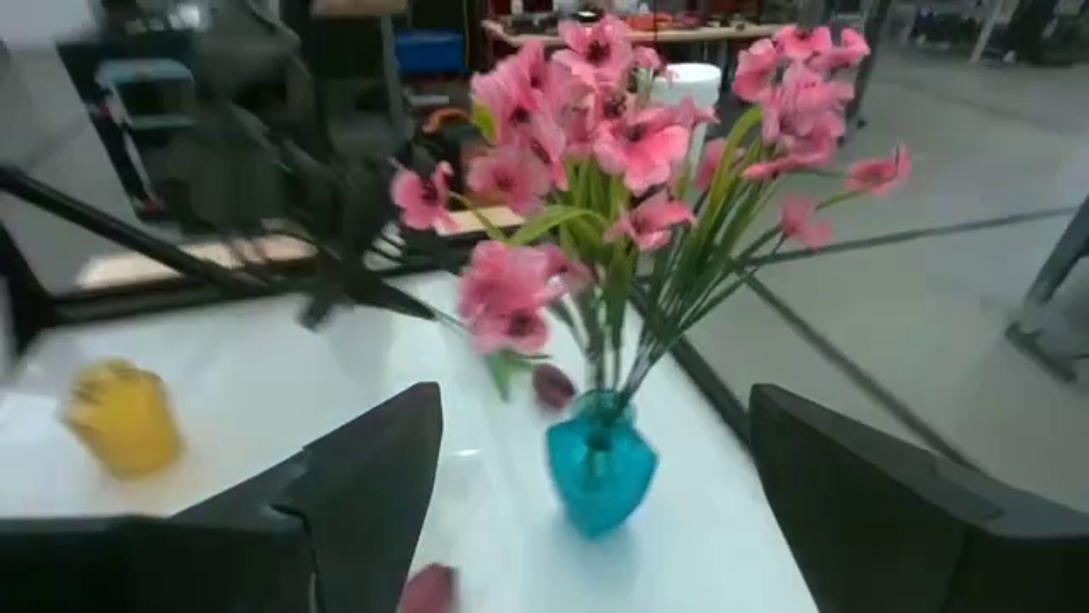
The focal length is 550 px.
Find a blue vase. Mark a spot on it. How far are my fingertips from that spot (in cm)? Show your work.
Where the fingertips would meet: pixel (600, 402), depth ≈ 10.9 cm
Blue vase: pixel (599, 464), depth ≈ 40.7 cm
Ahead = object depth − fingertip depth = 40.7 − 10.9 = 29.8 cm
Right of the fingertips ≈ 2.9 cm
Down from the fingertips ≈ 9.7 cm
Total distance = √(ahead² + right² + down²) = √(29.8² + 2.9² + 9.7²) = 31.5 cm
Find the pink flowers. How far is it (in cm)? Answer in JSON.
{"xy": [638, 143], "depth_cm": 22.2}
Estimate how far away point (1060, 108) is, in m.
4.380
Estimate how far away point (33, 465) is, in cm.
50.3
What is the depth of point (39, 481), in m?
0.491
